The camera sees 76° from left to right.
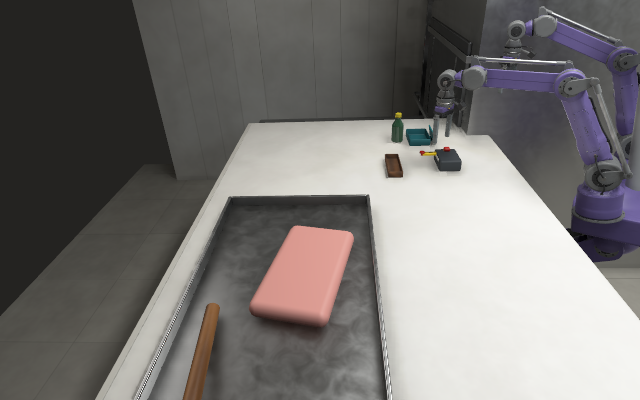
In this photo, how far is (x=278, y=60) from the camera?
3065mm

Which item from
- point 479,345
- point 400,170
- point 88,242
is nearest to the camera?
point 479,345

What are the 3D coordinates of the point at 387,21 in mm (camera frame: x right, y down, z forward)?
(478, -1265, 2892)

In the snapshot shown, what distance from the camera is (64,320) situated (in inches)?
88.29

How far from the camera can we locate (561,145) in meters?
2.036

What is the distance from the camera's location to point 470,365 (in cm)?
90.8

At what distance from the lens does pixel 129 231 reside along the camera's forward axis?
2.968 meters

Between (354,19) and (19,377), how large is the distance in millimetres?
2868

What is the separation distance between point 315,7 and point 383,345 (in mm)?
2585

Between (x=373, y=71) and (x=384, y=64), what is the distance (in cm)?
9.4

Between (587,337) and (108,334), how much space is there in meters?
2.139

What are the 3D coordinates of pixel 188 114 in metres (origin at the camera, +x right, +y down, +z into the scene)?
(-1.069, -0.695, 3.317)

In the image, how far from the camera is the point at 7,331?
219.2 cm

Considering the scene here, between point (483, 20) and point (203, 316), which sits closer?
point (203, 316)

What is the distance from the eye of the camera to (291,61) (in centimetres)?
306.4

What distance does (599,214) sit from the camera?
1475mm

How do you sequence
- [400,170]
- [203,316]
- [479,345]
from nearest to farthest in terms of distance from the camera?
[479,345], [203,316], [400,170]

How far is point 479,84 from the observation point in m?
1.512

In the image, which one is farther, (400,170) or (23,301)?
(23,301)

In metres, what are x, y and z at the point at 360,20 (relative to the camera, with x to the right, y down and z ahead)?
(0.288, -1.274, 2.897)

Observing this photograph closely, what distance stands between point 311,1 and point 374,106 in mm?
890

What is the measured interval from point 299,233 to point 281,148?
813mm

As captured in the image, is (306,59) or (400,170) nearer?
(400,170)
